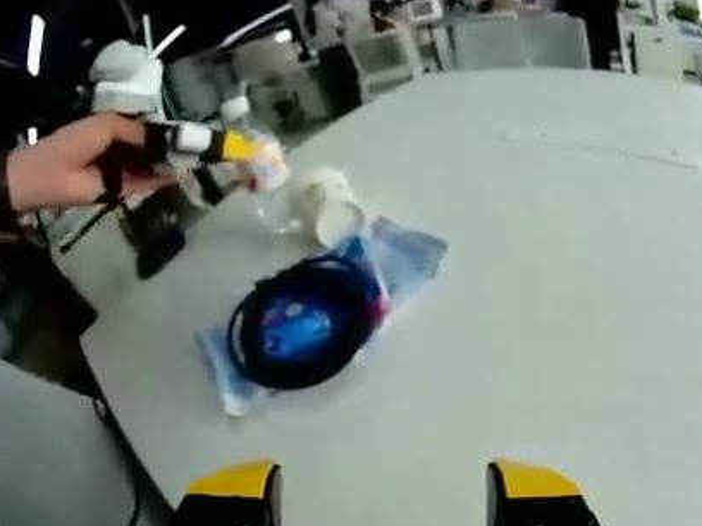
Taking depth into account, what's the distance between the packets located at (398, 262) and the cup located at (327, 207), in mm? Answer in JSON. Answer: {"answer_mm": 93}
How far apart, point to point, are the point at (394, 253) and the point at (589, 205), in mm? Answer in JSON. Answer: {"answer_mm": 205}
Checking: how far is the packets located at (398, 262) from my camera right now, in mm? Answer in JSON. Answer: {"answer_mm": 309}
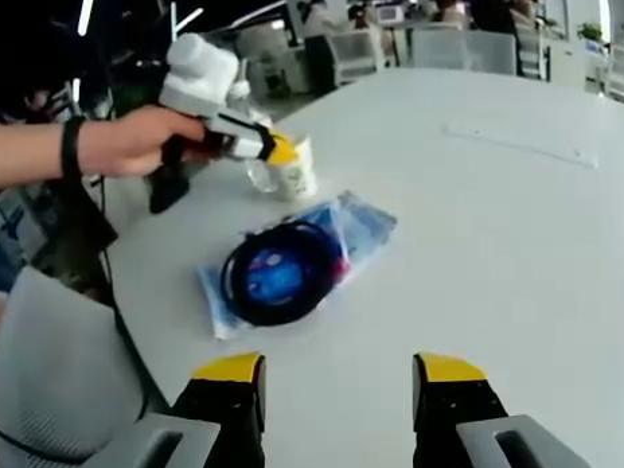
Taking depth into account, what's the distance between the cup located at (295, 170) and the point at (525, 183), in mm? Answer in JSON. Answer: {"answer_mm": 316}
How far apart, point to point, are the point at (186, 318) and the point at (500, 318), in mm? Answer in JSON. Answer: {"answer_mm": 318}
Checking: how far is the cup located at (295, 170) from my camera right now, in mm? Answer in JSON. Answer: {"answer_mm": 369}
